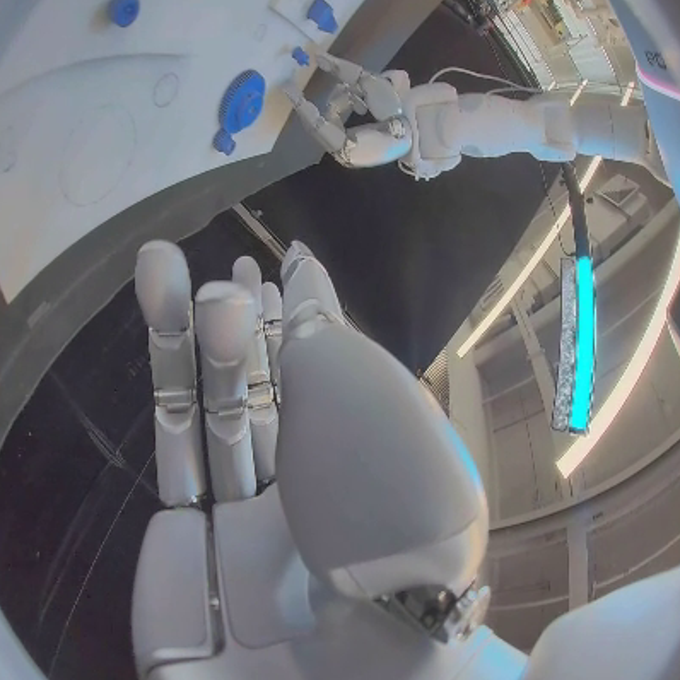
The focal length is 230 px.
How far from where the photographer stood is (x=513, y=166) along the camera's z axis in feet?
2.34

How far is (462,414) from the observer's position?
6.032 ft

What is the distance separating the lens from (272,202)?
1.04 meters

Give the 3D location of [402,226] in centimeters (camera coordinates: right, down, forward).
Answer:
(27.3, -39.5, 94.1)

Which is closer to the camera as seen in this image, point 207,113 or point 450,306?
point 207,113

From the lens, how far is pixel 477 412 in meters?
2.17

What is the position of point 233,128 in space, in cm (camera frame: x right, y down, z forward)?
(-11.4, -18.2, 19.2)

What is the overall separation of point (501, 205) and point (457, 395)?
4.634ft

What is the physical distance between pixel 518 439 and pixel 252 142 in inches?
114.46

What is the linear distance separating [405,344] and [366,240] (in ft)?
1.61

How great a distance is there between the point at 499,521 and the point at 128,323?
9.456 ft

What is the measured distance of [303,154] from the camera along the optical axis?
526 millimetres

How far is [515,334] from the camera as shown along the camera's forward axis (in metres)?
2.40

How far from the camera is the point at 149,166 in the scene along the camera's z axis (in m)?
0.14

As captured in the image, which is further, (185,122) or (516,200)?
(516,200)

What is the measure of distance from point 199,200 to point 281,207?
2.826 feet

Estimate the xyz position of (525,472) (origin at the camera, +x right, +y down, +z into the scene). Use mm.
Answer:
(1897, 1080, 1775)

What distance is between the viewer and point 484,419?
7.527 feet

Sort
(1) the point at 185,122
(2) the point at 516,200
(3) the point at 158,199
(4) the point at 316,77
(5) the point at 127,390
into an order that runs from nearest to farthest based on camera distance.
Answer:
(1) the point at 185,122, (3) the point at 158,199, (4) the point at 316,77, (5) the point at 127,390, (2) the point at 516,200

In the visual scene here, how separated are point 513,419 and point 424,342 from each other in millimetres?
1928

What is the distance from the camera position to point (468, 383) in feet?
7.36

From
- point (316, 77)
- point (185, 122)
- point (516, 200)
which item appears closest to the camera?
point (185, 122)

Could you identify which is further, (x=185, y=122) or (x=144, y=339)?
(x=144, y=339)
